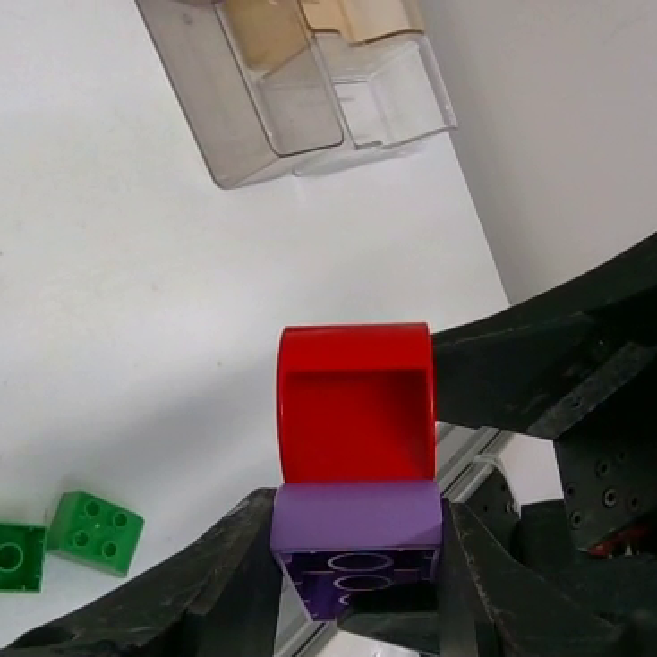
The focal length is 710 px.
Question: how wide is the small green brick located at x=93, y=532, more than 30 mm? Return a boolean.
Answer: true

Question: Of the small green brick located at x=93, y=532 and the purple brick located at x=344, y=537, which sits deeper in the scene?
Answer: small green brick

